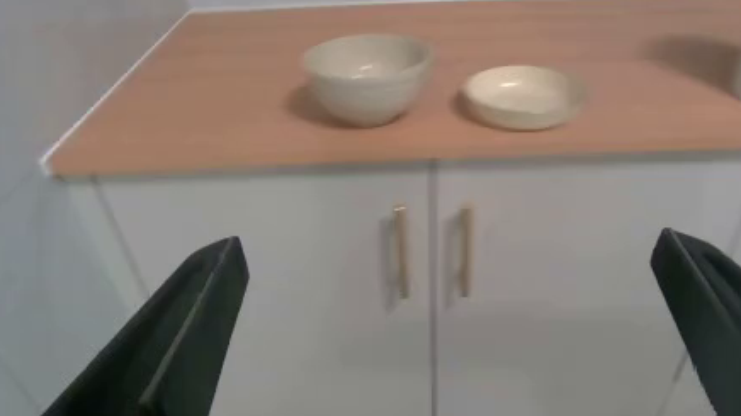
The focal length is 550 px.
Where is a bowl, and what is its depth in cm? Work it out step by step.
Position in the image: (384, 90)
Endpoints: (310, 80), (425, 80)
Apparent size = 425 - 310 = 115 px
Real size: about 11.9 cm
Distance from the camera = focal length * real size / apparent size = 550 * 11.9 / 115 = 56.9 cm
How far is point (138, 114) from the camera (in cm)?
65.5
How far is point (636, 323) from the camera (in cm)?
79.7
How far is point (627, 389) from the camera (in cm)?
90.0
